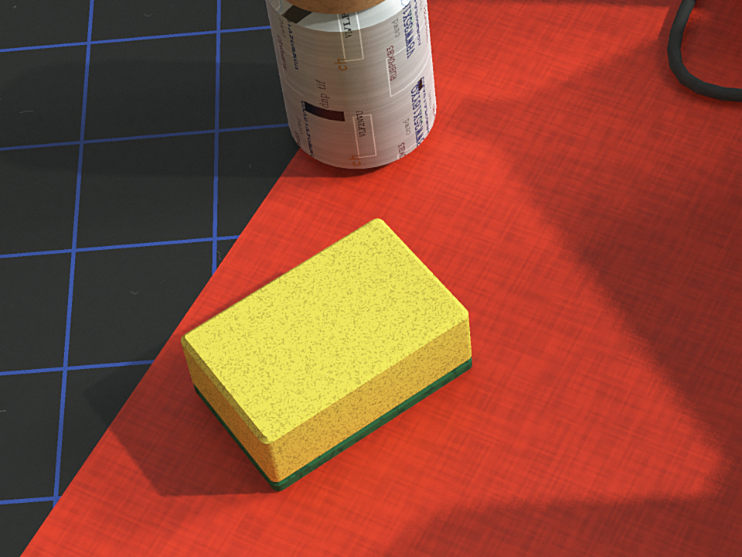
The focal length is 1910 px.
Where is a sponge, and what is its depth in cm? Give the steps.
Location: (328, 353)
Endpoints: (219, 421), (438, 279)
Span in pixels = sqrt((438 - 219)^2 + (421 - 279)^2) = 261 px
Physical span: about 9.9 cm
Depth = focal length * physical span / span in pixels = 1910 * 9.9 / 261 = 72.4 cm
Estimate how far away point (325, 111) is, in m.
0.78
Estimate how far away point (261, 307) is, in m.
0.72
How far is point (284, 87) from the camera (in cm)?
78.9
